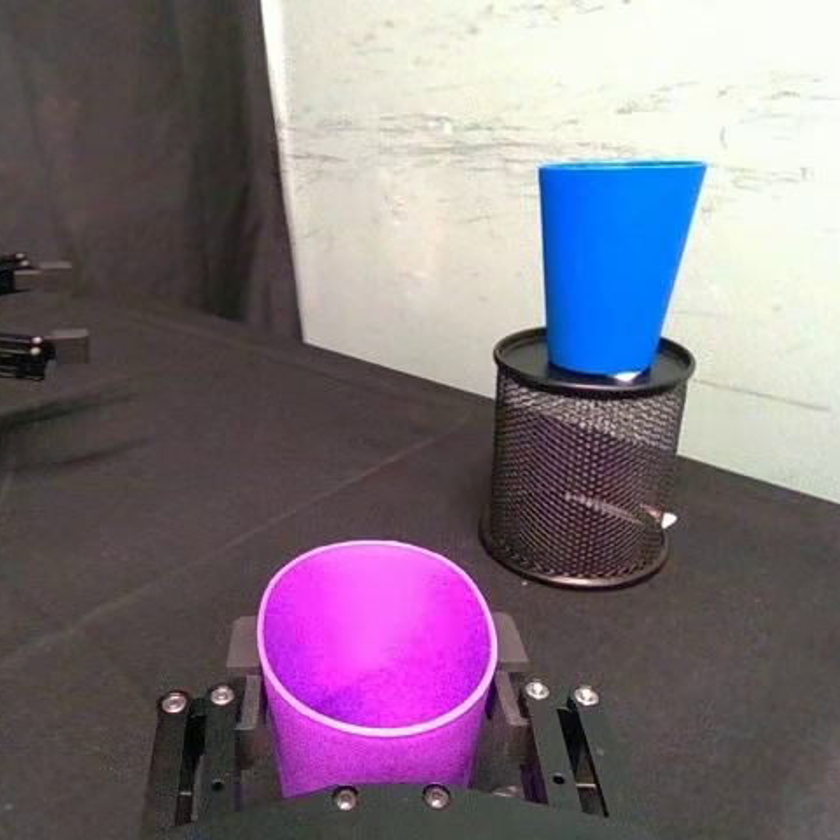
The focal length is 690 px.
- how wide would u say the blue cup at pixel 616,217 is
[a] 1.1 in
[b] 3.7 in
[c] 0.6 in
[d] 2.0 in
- d
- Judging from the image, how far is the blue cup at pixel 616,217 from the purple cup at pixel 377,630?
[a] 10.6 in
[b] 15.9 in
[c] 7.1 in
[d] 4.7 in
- c
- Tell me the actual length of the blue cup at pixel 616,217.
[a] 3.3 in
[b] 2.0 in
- a
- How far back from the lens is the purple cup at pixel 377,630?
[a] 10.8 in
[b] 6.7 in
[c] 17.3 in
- b
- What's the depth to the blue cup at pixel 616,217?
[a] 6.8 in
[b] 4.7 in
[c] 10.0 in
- c
